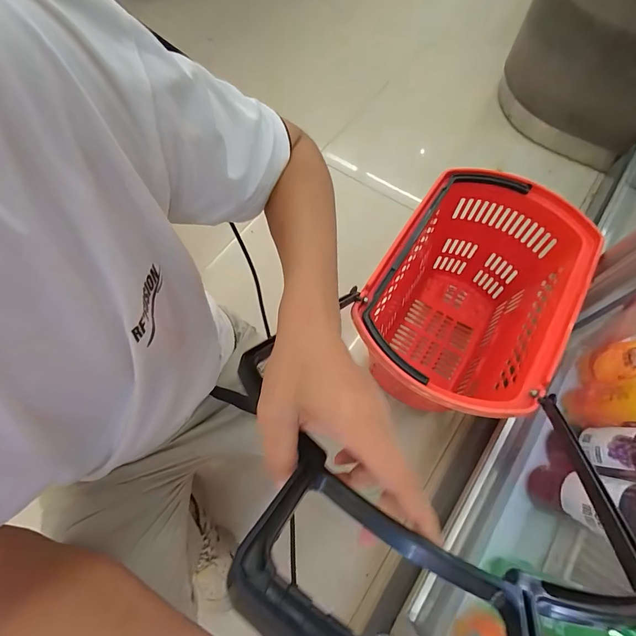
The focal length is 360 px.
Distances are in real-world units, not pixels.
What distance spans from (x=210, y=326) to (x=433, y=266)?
690 mm

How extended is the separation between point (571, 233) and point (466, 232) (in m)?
0.201

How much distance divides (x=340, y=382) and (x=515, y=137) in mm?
1413

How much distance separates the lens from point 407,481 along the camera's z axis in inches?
8.39

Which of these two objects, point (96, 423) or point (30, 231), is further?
point (96, 423)

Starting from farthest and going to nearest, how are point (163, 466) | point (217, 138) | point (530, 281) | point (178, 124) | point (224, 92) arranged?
point (530, 281) > point (163, 466) > point (224, 92) > point (217, 138) > point (178, 124)

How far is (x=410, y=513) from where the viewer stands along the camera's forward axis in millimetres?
211

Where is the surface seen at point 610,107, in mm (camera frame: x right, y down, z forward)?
(831, -596, 1025)

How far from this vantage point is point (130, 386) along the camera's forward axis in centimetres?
30.7

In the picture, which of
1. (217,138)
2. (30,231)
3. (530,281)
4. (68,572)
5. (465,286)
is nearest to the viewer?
(30,231)

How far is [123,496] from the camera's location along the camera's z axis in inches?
18.56

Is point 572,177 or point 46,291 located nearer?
point 46,291

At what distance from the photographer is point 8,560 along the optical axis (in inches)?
13.11

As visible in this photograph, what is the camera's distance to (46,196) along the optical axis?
0.623 feet

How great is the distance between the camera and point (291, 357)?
250 millimetres

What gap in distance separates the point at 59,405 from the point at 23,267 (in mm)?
109

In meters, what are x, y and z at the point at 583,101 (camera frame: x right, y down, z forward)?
(0.772, -0.629, 1.048)

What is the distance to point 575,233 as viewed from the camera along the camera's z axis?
26.58 inches

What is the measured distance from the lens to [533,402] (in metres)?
0.531

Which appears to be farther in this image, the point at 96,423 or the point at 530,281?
the point at 530,281

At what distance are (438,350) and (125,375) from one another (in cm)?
72.9

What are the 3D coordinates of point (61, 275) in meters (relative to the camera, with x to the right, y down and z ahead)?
(-0.148, -0.025, 0.209)

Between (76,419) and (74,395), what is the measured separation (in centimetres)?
2.8
